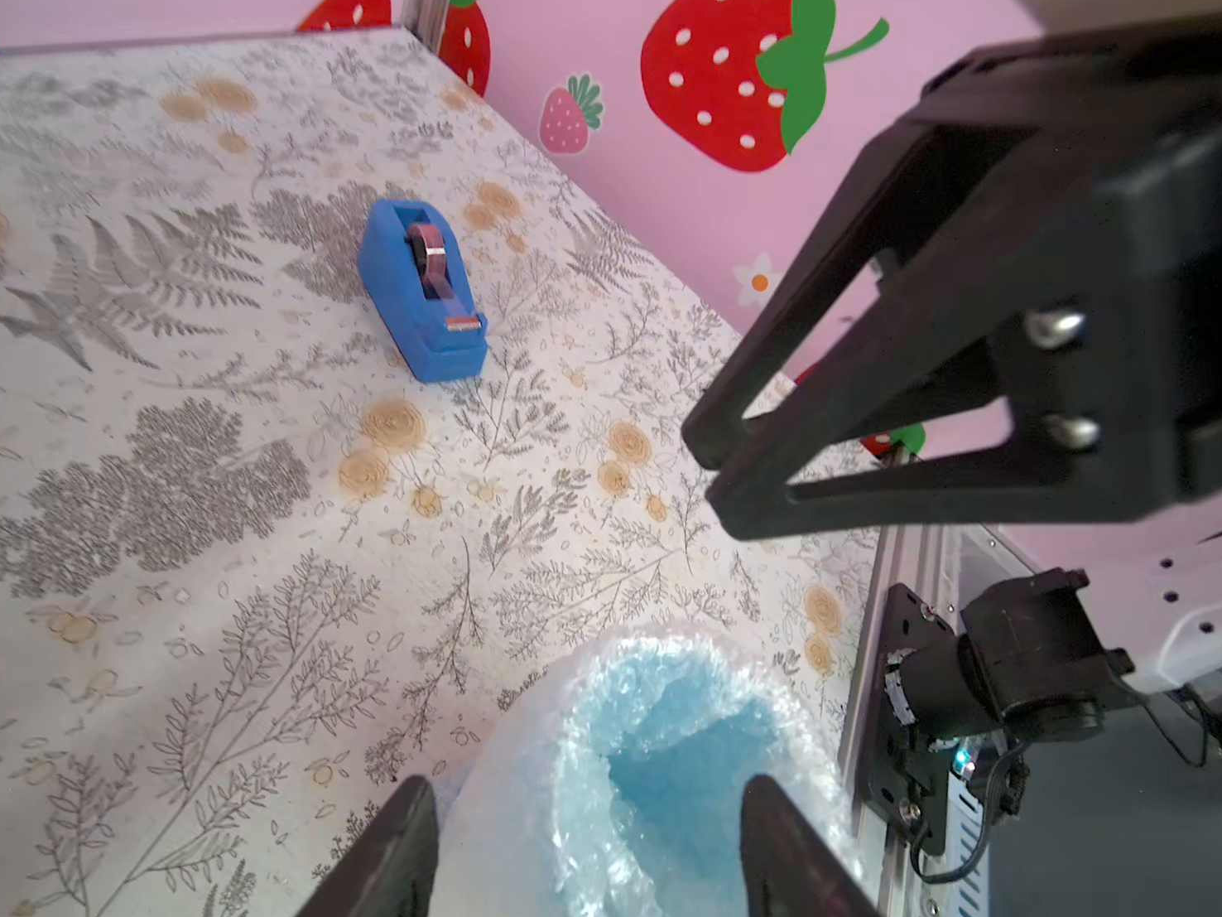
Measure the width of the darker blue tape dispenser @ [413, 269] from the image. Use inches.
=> 2.4 inches or so.
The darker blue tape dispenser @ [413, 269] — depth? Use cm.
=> It's roughly 35.0 centimetres from the lens.
